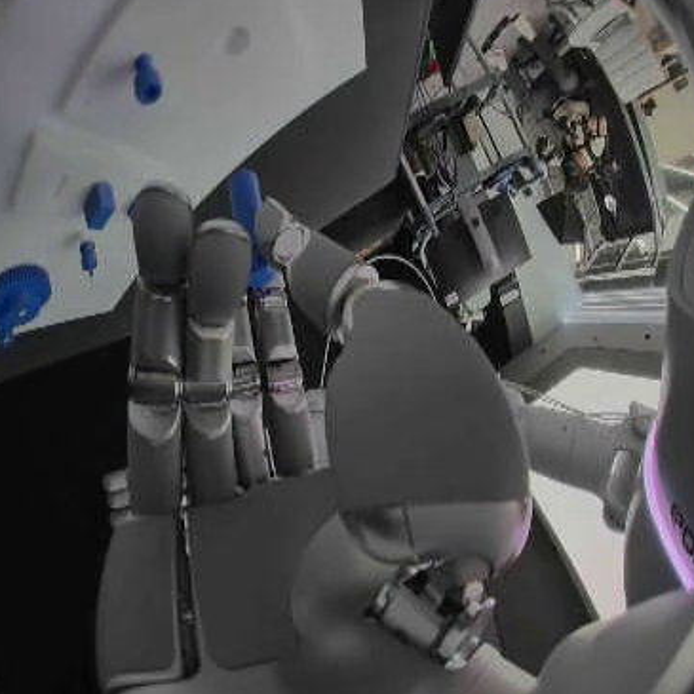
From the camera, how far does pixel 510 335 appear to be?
3263 millimetres

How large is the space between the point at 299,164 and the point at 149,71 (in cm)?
23.4

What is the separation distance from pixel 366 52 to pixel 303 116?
0.076 meters

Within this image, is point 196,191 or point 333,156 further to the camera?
point 333,156

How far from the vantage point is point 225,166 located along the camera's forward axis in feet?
0.636

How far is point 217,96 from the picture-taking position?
4.71 inches

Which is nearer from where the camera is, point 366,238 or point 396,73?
point 396,73

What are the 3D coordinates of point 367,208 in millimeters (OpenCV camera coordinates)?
(121, -588, 1276)

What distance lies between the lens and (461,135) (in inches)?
40.15

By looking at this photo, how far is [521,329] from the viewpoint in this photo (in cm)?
322.3

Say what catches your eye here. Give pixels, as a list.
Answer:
- board (96, 40)

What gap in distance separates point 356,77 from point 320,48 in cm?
6.5

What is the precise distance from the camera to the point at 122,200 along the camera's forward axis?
0.131 m

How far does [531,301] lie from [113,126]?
4025 millimetres

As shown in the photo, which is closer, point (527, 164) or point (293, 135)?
point (293, 135)

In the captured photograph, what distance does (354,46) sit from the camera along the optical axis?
147 mm

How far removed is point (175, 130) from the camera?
0.120 metres

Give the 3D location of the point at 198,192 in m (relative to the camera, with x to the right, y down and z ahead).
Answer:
(-0.142, -0.120, 0.202)
